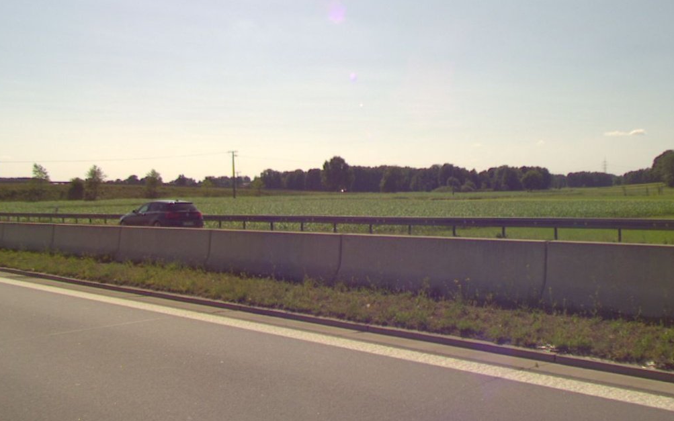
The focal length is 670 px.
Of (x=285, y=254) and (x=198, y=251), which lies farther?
(x=198, y=251)

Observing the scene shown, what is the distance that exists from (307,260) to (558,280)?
173 inches

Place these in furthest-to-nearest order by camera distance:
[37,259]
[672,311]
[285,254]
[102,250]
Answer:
1. [37,259]
2. [102,250]
3. [285,254]
4. [672,311]

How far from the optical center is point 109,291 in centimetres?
1248

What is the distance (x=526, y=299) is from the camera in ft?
25.9

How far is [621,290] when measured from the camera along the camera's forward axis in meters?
7.24

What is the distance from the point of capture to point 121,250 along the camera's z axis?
50.0 ft

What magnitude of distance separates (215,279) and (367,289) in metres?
3.33

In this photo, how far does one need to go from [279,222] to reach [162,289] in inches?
700

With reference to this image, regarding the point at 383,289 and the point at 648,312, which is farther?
the point at 383,289

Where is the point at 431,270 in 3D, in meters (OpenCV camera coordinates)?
(1.30, 0.80, 9.10)

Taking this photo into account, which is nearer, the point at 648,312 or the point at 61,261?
the point at 648,312

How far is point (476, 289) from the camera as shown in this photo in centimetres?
847

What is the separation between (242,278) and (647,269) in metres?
6.61

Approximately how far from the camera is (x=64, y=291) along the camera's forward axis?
12.0 metres

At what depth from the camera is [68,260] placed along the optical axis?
1594cm

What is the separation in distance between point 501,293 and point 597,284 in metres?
1.16

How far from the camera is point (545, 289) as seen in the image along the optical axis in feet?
25.7

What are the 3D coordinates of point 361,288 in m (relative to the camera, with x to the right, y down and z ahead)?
(0.38, 1.09, 9.67)

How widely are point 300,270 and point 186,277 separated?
2.42 metres

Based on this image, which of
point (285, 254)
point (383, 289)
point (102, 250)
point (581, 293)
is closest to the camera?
point (581, 293)

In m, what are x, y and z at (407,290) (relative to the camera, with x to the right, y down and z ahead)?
(0.98, 1.06, 9.16)

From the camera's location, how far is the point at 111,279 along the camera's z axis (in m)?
13.0
